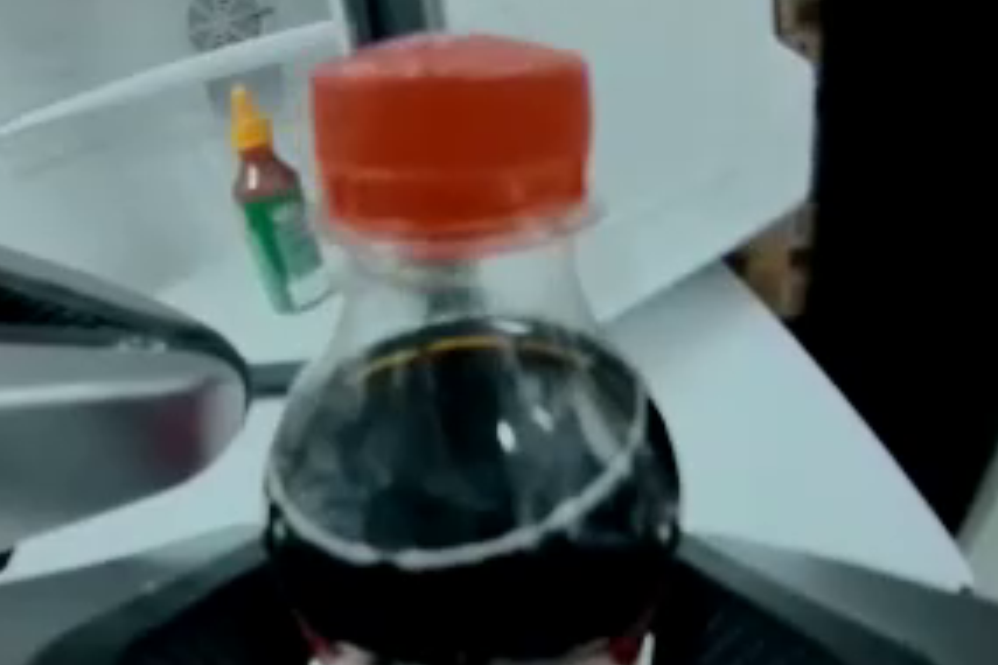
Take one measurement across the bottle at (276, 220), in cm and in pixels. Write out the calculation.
Actual size ~ 17.5 cm
Edges: (232, 91), (306, 306)
Apparent size = sqrt((306 - 232)**2 + (306 - 91)**2) = 227 px
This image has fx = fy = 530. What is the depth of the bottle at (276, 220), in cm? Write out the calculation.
Depth = focal length * actual size / apparent size = 530 * 17.5 / 227 = 40.9 cm
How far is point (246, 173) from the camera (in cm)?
37.4
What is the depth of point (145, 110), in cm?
50.7
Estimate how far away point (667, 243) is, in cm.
34.9
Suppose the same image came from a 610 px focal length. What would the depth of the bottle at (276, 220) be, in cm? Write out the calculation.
Depth = focal length * actual size / apparent size = 610 * 17.5 / 227 = 47.0 cm
